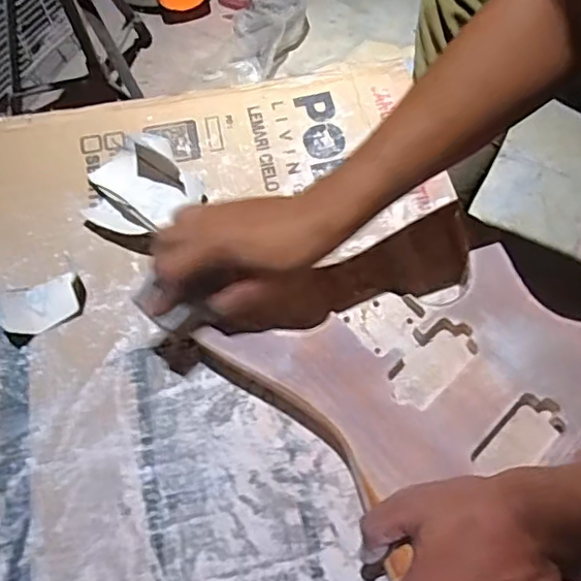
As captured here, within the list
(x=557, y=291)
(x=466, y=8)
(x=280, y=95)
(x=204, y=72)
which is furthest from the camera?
(x=204, y=72)

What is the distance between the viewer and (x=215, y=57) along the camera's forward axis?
121.7 cm

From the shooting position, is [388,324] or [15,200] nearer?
[388,324]

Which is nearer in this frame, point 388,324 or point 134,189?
point 388,324

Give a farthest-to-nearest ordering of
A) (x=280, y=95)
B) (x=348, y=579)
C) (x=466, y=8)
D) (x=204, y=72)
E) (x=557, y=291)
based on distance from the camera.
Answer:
1. (x=204, y=72)
2. (x=557, y=291)
3. (x=280, y=95)
4. (x=466, y=8)
5. (x=348, y=579)

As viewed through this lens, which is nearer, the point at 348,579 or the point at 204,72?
the point at 348,579

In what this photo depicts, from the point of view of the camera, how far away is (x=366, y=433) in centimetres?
46.3

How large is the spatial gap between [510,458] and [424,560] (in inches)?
4.50

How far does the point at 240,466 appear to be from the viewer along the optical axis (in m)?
0.50

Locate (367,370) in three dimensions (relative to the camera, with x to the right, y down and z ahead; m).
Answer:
(0.060, 0.060, 0.479)

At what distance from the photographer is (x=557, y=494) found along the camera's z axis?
0.38m

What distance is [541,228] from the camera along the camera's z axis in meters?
1.04

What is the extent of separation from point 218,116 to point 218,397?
0.946 ft

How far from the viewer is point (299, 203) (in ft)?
1.49

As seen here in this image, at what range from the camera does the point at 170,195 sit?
0.57 m

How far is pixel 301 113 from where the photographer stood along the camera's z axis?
619 mm

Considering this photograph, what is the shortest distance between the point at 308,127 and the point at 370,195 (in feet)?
0.69

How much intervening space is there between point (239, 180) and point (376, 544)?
0.34 metres

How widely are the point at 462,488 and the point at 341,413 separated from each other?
0.10 meters

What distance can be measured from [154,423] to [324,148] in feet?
0.99

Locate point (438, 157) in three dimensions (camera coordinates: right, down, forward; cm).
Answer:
(10.5, -9.5, 42.2)

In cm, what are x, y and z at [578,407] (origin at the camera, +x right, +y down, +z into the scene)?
(21.6, 8.6, 46.2)

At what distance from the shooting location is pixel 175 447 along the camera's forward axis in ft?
1.64
